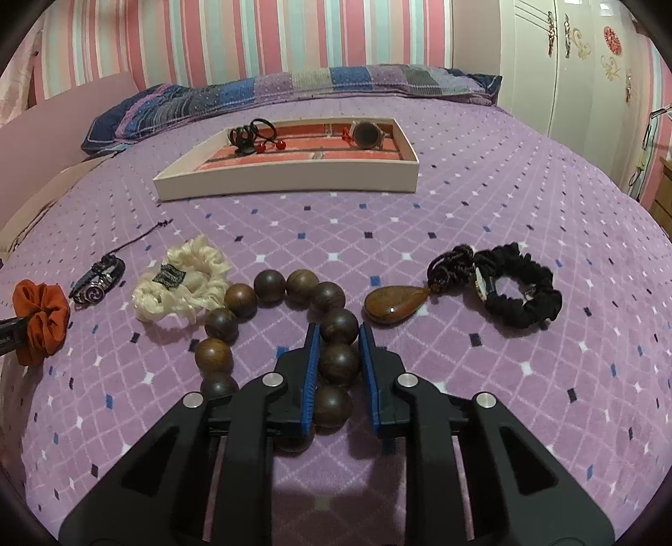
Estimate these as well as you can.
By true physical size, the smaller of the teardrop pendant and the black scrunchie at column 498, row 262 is the teardrop pendant.
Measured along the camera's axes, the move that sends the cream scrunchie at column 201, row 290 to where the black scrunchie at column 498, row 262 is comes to 19 cm to the right, 2 cm up and 0 cm forward.
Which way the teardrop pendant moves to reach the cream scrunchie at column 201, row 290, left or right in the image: left.
